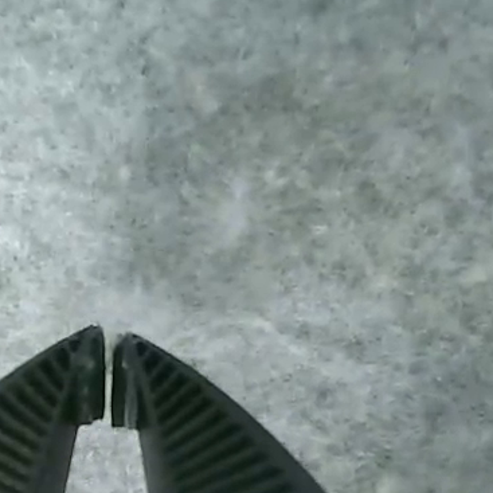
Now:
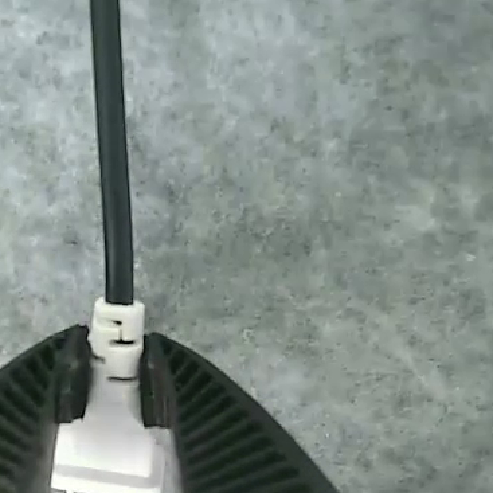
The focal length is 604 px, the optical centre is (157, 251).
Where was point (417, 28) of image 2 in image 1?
[161, 18]
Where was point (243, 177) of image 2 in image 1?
[57, 238]
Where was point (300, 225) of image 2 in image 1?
[133, 261]
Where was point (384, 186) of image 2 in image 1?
[201, 190]
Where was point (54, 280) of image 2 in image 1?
out of view
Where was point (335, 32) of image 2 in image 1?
[79, 60]
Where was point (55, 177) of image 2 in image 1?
out of view
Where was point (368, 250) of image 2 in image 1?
[215, 259]
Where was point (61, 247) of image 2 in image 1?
out of view
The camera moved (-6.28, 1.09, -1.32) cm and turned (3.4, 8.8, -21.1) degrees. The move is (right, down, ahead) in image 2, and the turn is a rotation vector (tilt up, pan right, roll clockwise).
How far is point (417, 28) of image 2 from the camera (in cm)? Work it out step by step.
Match in image 1: (161, 18)
Lens distortion: small
Corrected for the turn = (161, 18) rotated by (-3.4, -8.8, 21.1) degrees = (147, 57)
Shift in x = 147 - 417 = -270 px
Pixels from centre = 147 - 157 = -10 px
Depth = (focal length * move right - pixels from centre * move ahead) / shift = (604 * (-6.28) - (-10) * (-1.32)) / (-270) = (-3793.12 - 13.2) / (-270) = -3806.32 / (-270) = 14.1 cm
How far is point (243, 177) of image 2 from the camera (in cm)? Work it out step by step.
Match in image 1: (57, 238)
Lens distortion: small
Corrected for the turn = (57, 238) rotated by (-3.4, -8.8, 21.1) degrees = (-34, 220)
Shift in x = -34 - 243 = -277 px
Pixels from centre = -34 - 157 = -191 px
Depth = (focal length * move right - pixels from centre * move ahead) / shift = (604 * (-6.28) - (-191) * (-1.32)) / (-277) = (-3793.12 - 252.12) / (-277) = -4045.24 / (-277) = 14.6 cm
